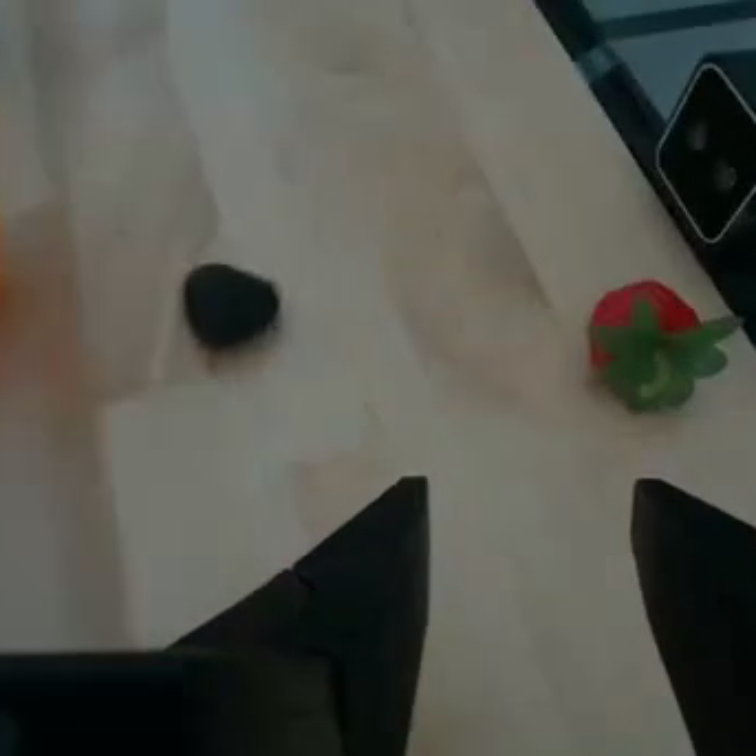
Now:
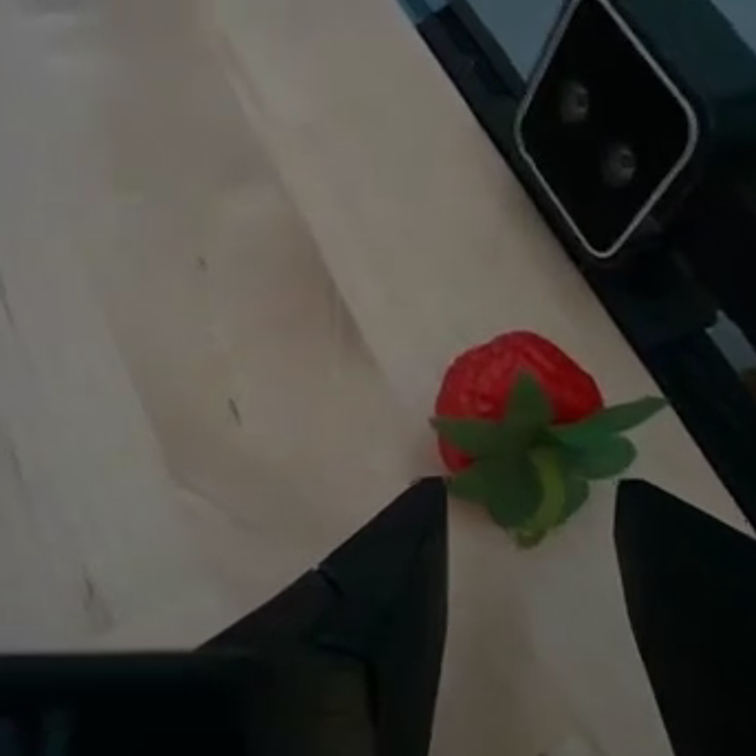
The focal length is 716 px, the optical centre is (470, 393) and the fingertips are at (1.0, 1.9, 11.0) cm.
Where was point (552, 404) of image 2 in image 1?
[665, 320]
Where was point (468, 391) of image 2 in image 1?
[611, 311]
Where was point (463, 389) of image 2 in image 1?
[608, 310]
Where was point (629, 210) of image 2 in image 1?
[730, 209]
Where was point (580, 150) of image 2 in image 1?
[698, 168]
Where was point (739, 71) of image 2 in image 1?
out of view
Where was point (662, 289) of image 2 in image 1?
out of view
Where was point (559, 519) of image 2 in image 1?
[669, 402]
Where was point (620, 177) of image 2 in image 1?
[726, 186]
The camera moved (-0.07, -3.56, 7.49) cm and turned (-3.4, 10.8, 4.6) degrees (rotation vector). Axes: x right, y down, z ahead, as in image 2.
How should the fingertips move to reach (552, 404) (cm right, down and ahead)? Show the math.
In image 1: (665, 320)
Lens distortion: small
Without the rotation = (665, 320) rotated by (3.4, -10.8, -4.6) degrees = (519, 270)
Shift in y = 270 - 404 = -134 px
Pixels from centre = 270 - 393 = -123 px
Depth = (focal length · move down - pixels from centre · move ahead) / shift = (716 · (-3.56) - (-123) · 7.49) / (-134) = (-2548.96 - (-921.27)) / (-134) = -1627.69 / (-134) = 12.1 cm
Right of the camera = (x - centre x) · depth / focal length = (552 - 470) · 12.1 / 716 = 1.4 cm
Down from the camera = (y - centre y) · depth / focal length = (404 - 393) · 12.1 / 716 = 0.2 cm
Offset = (right, down, depth) - fingertips = (1.4, 0.2, 12.1) - (1.0, 1.9, 11.0) = (0.4, -1.7, 1.1) cm
Would the fingertips close on that exact spot? no
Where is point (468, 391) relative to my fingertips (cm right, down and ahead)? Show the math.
In image 1: (611, 311)
Lens distortion: small
Without the rotation = (611, 311) rotated by (3.4, -10.8, -4.6) degrees = (466, 264)
Shift in y = 264 - 391 = -127 px
Pixels from centre = 264 - 393 = -129 px
Depth = (focal length · move down - pixels from centre · move ahead) / shift = (716 · (-3.56) - (-129) · 7.49) / (-127) = (-2548.96 - (-966.21)) / (-127) = -1582.75 / (-127) = 12.5 cm
Right of the camera = (x - centre x) · depth / focal length = (468 - 470) · 12.5 / 716 = 0.0 cm
Down from the camera = (y - centre y) · depth / focal length = (391 - 393) · 12.5 / 716 = 0.0 cm
Offset = (right, down, depth) - fingertips = (0.0, 0.0, 12.5) - (1.0, 1.9, 11.0) = (-1.0, -1.9, 1.5) cm
Would the fingertips close on that exact spot? no
